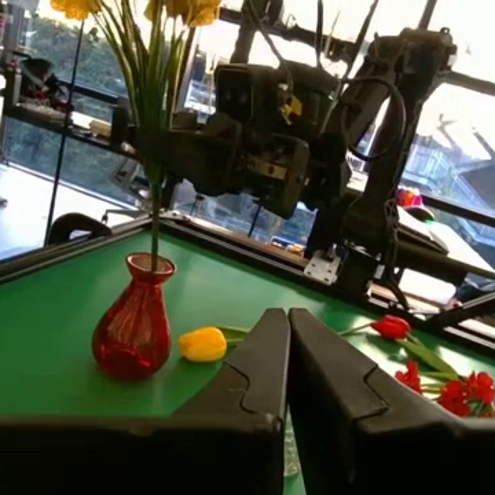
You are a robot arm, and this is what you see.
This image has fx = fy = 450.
Determine whether the yellow tulip at column 202, row 343 is narrower than 10 cm.
=> yes
Could you estimate how far the yellow tulip at column 202, row 343 is from the camera?
=> Somewhere near 42.9 cm.
